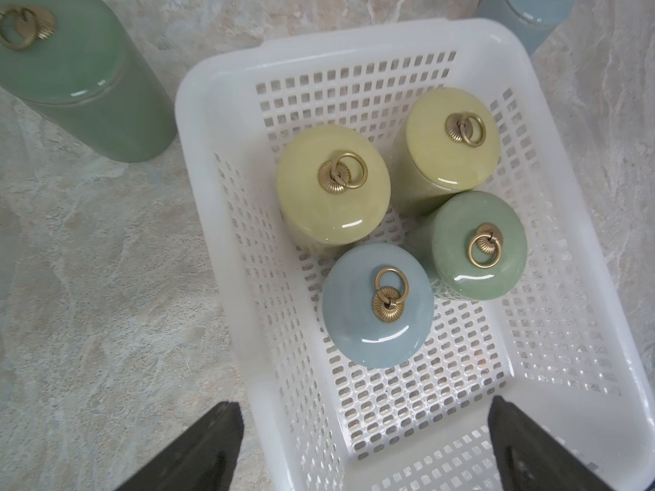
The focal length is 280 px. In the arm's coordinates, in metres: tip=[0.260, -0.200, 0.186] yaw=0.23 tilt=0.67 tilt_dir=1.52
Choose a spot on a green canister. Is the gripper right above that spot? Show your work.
Green canister: pixel (468, 246)
Spot straight below the gripper: (339, 357)
Error right in the picture ≈ 0.090 m
Error up in the picture ≈ 0.069 m
Picture right, in the arm's axes = (cos(yaw), sin(yaw)) = (cos(0.23), sin(0.23)) = (0.974, 0.228)
Picture up, in the arm's axes = (-sin(yaw), cos(yaw)) = (-0.228, 0.974)
Move = error right × picture right + error up × picture up = 0.090 × (0.974, 0.228) + 0.069 × (-0.228, 0.974) = (0.072, 0.088) m
New position = tip + move = (0.260, -0.200) + (0.072, 0.088) = (0.332, -0.112) m
Distance to move = √(0.072² + 0.088²) = 0.114 m
Lined up (within 0.02 m)? 0.114 ≥ 0.02, so no
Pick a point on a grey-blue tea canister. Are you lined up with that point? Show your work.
Grey-blue tea canister: pixel (376, 305)
Spot straight below the gripper: (339, 357)
Error right in the picture ≈ 0.021 m
Error up in the picture ≈ 0.030 m
Picture right, in the arm's axes = (cos(yaw), sin(yaw)) = (cos(0.23), sin(0.23)) = (0.974, 0.228)
Picture up, in the arm's axes = (-sin(yaw), cos(yaw)) = (-0.228, 0.974)
Move = error right × picture right + error up × picture up = 0.021 × (0.974, 0.228) + 0.030 × (-0.228, 0.974) = (0.014, 0.034) m
New position = tip + move = (0.260, -0.200) + (0.014, 0.034) = (0.274, -0.166) m
Distance to move = √(0.014² + 0.034²) = 0.037 m
Lined up (within 0.02 m)? 0.037 ≥ 0.02, so no
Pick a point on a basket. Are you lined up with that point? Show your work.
Basket: pixel (357, 427)
Spot straight below the gripper: (339, 357)
Error right in the picture ≈ 0.027 m
Error up in the picture ≈ -0.074 m
Picture right, in the arm's axes = (cos(yaw), sin(yaw)) = (cos(0.23), sin(0.23)) = (0.974, 0.228)
Picture up, in the arm's axes = (-sin(yaw), cos(yaw)) = (-0.228, 0.974)
Move = error right × picture right + error up × picture up = 0.027 × (0.974, 0.228) + (-0.074) × (-0.228, 0.974) = (0.043, -0.066) m
New position = tip + move = (0.260, -0.200) + (0.043, -0.066) = (0.303, -0.266) m
Distance to move = √(0.043² + (-0.066)²) = 0.079 m
Lined up (within 0.02 m)? 0.079 ≥ 0.02, so no
